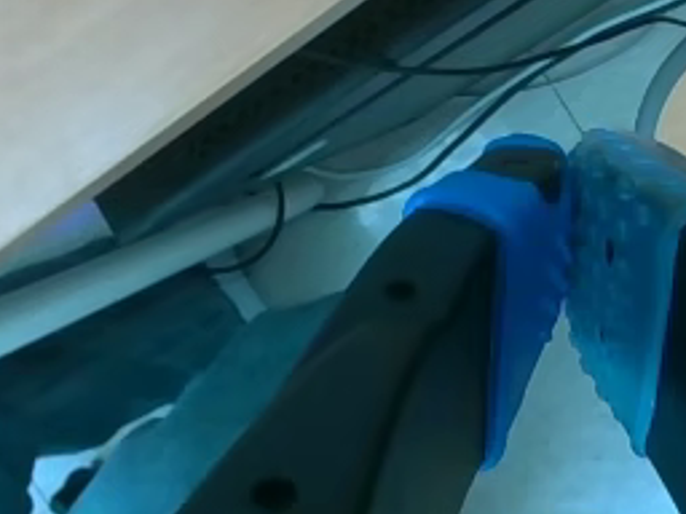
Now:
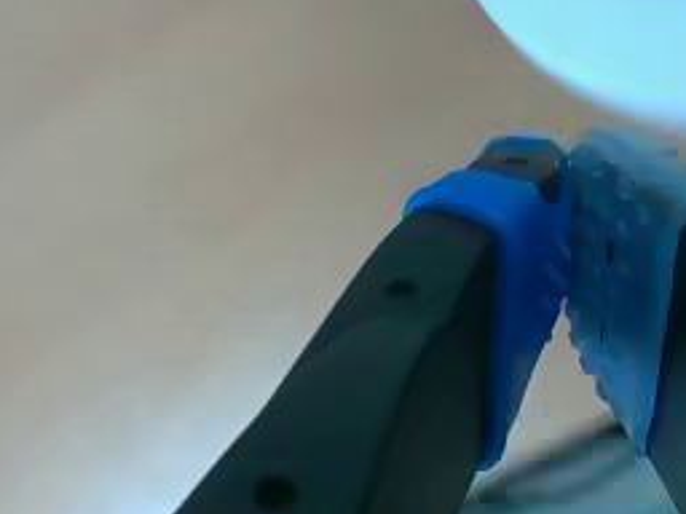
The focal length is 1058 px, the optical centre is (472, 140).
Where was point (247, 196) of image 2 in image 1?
out of view
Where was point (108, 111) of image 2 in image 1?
out of view
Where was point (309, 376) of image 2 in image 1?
on the gripper
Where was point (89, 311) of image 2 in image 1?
out of view
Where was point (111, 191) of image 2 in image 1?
out of view
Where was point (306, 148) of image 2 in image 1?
out of view
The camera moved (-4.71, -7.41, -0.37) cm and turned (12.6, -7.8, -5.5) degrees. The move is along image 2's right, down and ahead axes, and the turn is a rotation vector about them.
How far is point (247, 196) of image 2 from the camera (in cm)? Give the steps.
Same point in image 1: out of view, so can't triangulate
Estimated depth ≈ 49.1 cm
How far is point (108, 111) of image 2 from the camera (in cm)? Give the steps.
Same point in image 1: out of view, so can't triangulate
Estimated depth ≈ 53.2 cm
